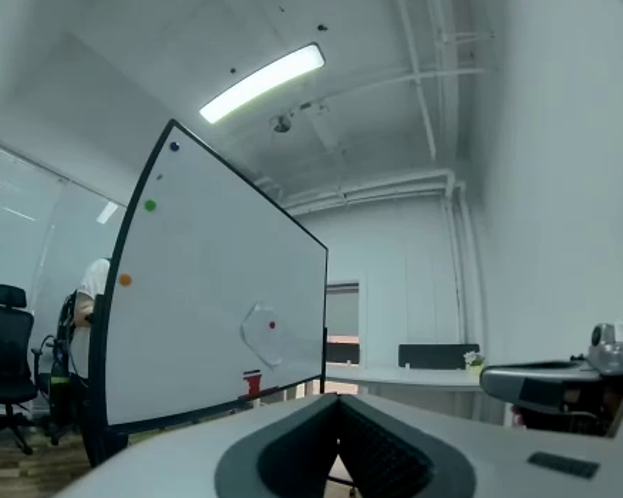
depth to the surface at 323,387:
123.5 centimeters.
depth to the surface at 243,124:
267.3 centimeters.
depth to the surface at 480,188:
222.2 centimeters.
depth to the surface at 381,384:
143.9 centimeters.
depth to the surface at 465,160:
254.3 centimeters.
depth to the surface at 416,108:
228.1 centimeters.
